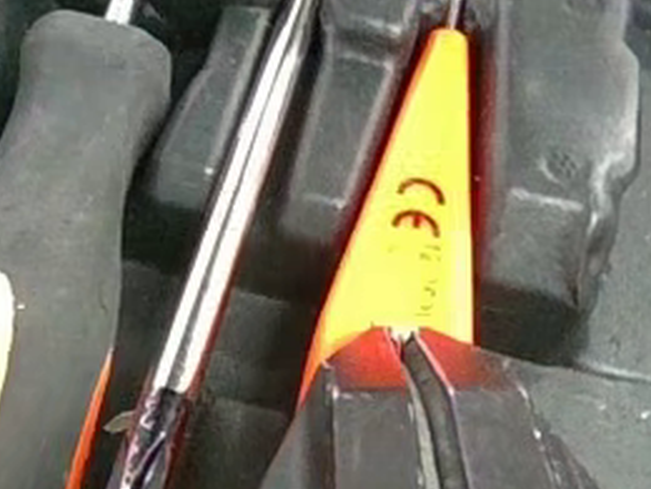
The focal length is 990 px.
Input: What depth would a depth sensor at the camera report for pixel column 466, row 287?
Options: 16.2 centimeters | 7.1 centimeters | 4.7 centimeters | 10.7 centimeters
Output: 10.7 centimeters
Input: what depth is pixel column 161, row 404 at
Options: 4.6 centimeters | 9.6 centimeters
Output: 9.6 centimeters
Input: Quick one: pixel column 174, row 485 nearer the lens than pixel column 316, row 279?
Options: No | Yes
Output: Yes
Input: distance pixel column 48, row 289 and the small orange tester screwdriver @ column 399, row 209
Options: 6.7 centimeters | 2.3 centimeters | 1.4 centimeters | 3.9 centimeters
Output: 3.9 centimeters
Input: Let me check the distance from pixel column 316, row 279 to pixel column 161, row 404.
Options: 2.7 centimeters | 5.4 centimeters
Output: 2.7 centimeters
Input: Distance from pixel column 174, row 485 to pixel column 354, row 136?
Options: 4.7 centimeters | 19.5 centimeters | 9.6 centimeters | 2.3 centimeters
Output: 4.7 centimeters
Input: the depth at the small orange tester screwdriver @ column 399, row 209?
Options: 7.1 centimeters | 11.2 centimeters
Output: 11.2 centimeters
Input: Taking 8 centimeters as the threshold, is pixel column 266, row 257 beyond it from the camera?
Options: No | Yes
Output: Yes
